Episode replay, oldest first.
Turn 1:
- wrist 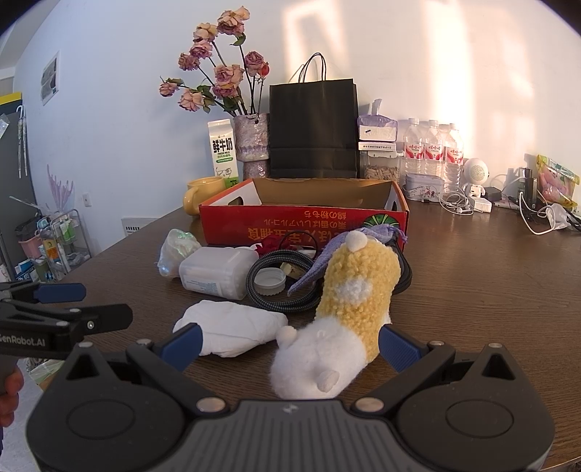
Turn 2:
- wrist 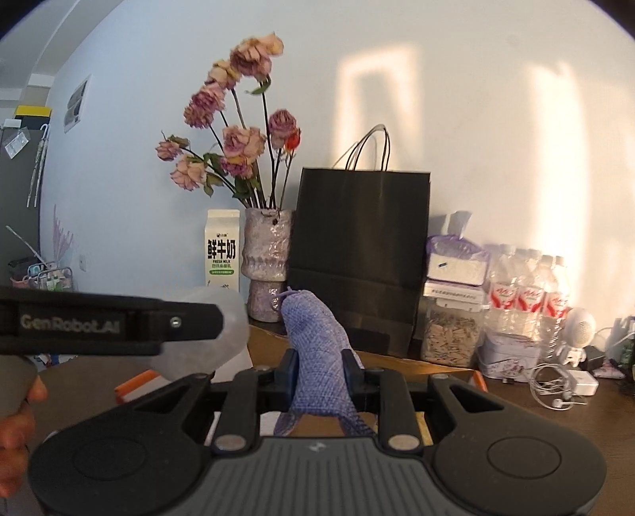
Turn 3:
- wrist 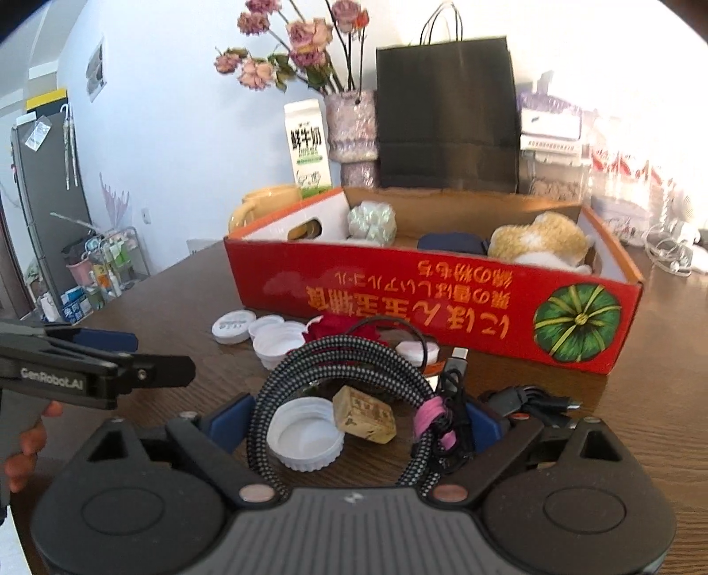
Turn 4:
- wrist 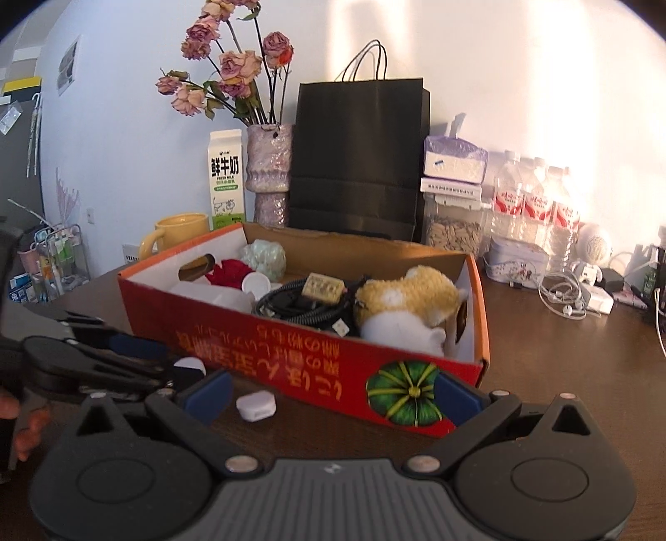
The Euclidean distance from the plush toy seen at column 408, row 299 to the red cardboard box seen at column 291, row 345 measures 0.114 m.
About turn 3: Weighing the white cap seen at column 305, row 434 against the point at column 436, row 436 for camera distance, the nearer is the point at column 436, row 436.
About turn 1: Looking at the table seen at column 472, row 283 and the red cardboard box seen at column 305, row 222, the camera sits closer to the table.
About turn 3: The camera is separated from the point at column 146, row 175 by 1.197 m.
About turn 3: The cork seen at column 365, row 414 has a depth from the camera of 0.151 m.
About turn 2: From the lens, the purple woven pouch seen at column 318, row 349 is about 0.122 m away.
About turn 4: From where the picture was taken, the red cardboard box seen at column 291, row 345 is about 0.198 m away.
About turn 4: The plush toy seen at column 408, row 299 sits 0.261 m from the camera.
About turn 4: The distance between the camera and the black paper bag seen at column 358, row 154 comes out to 0.515 m.
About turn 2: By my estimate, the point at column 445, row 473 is 0.044 m from the camera.
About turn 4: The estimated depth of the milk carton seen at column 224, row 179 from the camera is 0.581 m.
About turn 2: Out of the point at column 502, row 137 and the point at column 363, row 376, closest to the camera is the point at column 363, row 376.
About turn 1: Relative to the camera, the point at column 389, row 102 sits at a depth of 0.669 m.
